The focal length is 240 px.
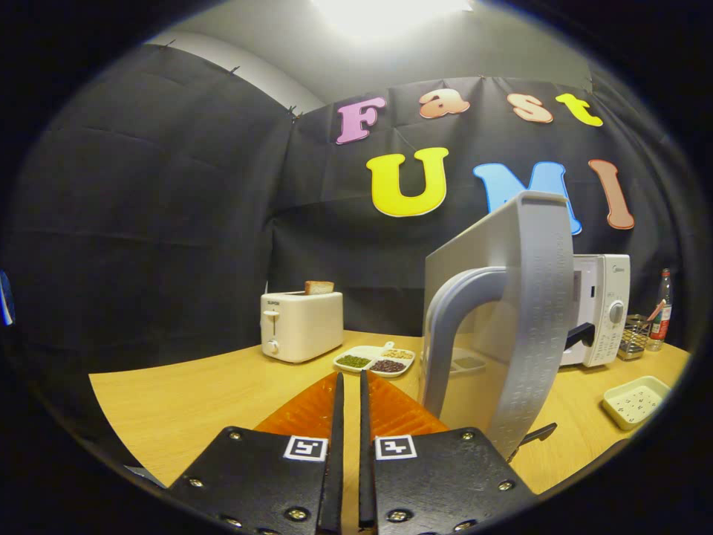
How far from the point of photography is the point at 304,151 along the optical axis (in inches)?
40.65

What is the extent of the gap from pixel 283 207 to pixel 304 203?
116mm

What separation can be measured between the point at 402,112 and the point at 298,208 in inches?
27.30

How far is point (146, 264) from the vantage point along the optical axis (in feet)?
1.82

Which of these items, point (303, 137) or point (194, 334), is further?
point (303, 137)

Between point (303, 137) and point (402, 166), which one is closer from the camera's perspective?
point (402, 166)

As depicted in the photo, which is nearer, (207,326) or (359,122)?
(207,326)

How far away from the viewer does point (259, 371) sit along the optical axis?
42.2 cm

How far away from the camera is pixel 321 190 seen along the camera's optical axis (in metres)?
0.96

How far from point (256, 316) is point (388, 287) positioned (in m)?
0.55

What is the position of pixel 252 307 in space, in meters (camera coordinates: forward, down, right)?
(0.906, 0.184, -0.418)

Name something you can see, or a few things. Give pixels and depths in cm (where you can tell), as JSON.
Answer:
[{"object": "white microwave", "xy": [598, 309]}, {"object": "microwave door", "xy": [528, 311]}, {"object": "shallow pale tray", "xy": [635, 399]}, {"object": "white toaster", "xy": [301, 326], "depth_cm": 48.5}, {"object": "orange ribbed mat", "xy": [393, 412]}, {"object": "wooden counter", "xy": [185, 409], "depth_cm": 23.4}]

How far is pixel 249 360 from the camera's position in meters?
0.49

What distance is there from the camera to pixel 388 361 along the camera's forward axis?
1.526ft

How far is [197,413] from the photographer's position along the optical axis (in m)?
0.23

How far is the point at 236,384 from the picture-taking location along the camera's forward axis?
35.6cm

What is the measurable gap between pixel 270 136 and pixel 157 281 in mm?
908

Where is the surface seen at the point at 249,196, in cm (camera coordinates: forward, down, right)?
(90.4, -34.2, -44.0)
